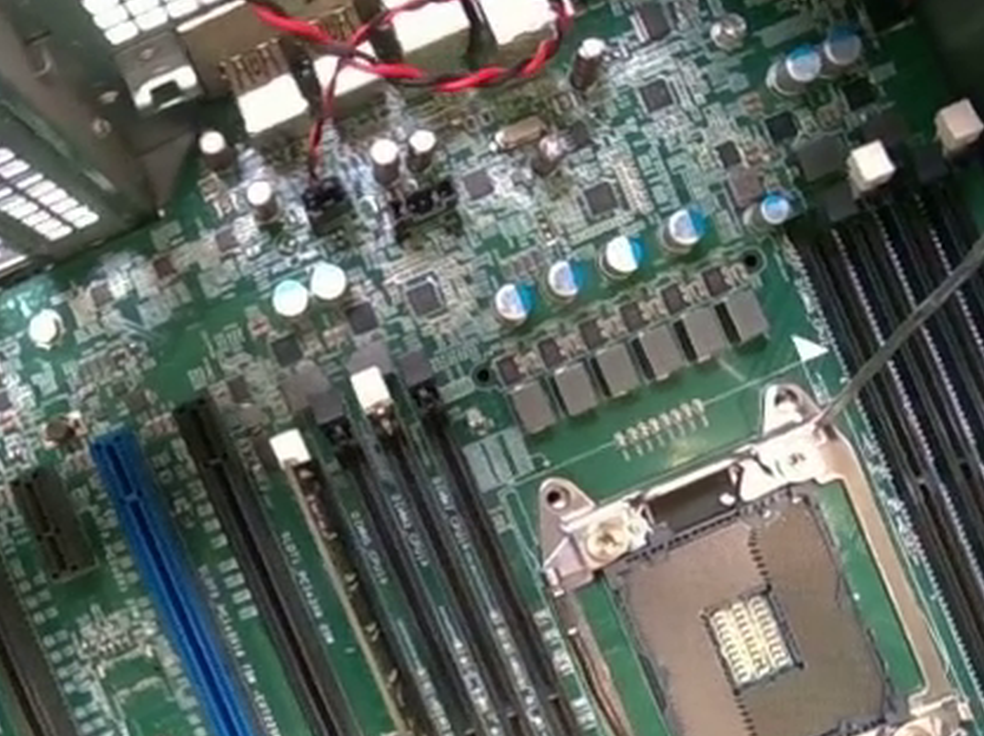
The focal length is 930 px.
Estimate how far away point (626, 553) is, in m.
0.212
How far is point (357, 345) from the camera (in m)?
0.215
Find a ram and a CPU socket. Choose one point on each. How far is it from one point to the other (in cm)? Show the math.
Ram: pixel (338, 574), depth ≈ 21.5 cm
CPU socket: pixel (756, 647), depth ≈ 21.4 cm
Gap across the image ≈ 9.8 cm
Depth gap = 21.5 − 21.4 = 0.1 cm
Distance = √(gap across the image² + depth gap²) = √(9.8² + 0.1²) = 9.8 cm
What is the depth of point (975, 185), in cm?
21.1
